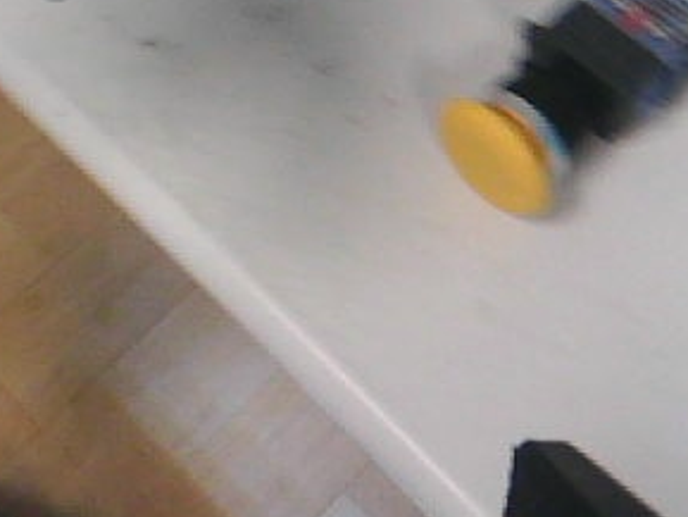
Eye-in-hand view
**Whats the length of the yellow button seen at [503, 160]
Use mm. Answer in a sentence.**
The longest visible dimension of the yellow button seen at [503, 160] is 41mm.

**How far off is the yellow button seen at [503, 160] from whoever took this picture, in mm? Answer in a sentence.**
The depth of the yellow button seen at [503, 160] is 326mm.

